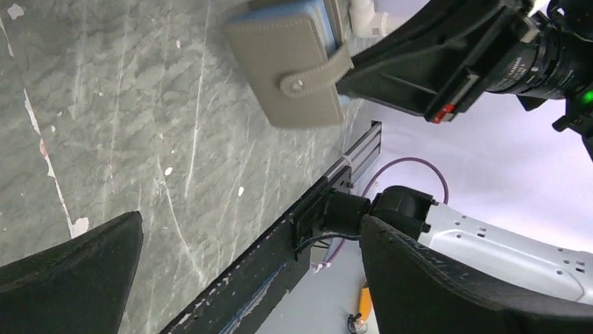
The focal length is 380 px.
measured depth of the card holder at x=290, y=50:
25.4 cm
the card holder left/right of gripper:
right
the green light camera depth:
28.8 cm
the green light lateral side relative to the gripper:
right
